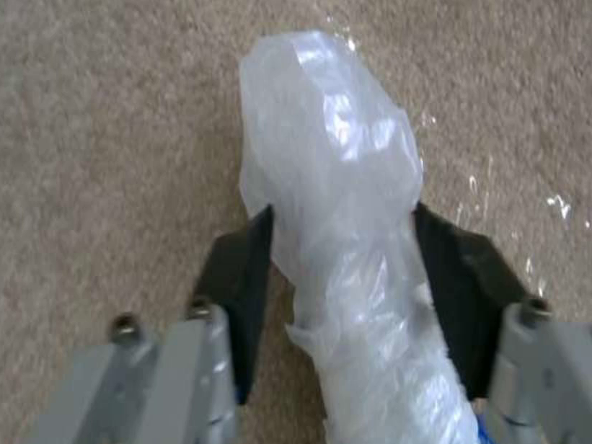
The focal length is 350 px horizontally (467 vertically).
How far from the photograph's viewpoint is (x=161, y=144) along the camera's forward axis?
0.150 meters

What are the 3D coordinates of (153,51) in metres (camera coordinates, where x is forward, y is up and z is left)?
(0.152, 0.053, 0.059)

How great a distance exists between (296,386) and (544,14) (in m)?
0.176

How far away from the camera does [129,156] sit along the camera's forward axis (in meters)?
0.148

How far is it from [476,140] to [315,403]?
0.116 metres

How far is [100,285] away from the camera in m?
0.145

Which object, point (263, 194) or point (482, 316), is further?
point (263, 194)

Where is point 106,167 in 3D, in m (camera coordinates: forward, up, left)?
(0.147, 0.016, 0.077)

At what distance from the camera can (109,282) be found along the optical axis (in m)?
0.145

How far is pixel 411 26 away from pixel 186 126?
0.106 meters

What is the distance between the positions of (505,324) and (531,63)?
5.13 inches

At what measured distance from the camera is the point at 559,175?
161 mm

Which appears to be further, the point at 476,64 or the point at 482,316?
the point at 476,64

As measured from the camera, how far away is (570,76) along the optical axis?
16.4 cm

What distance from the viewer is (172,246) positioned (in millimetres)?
148

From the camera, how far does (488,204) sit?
0.158 meters
